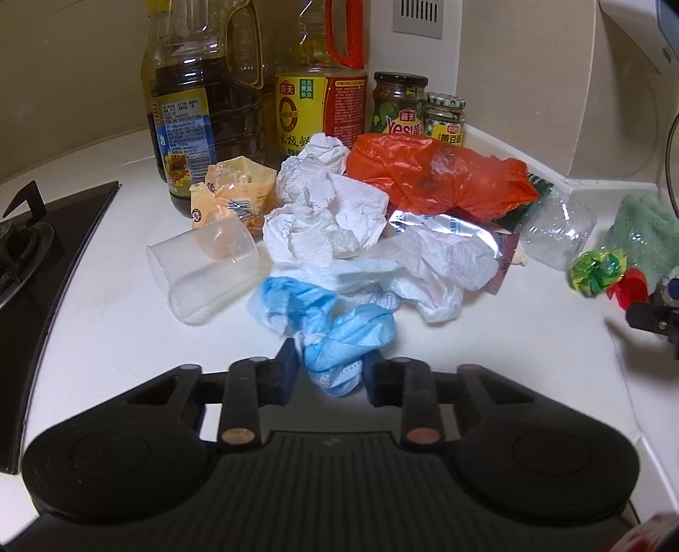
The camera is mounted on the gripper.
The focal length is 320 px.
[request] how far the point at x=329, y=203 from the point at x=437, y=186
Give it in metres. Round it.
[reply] Just about 0.08 m.
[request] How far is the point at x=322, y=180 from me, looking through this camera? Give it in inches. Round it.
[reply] It's about 10 in away.
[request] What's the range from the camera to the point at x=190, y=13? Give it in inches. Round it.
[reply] Close to 7 in.
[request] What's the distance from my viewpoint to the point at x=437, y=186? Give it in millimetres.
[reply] About 219 mm.
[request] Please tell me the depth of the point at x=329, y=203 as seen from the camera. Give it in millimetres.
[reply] Roughly 236 mm.
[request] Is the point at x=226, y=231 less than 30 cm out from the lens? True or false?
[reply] True.
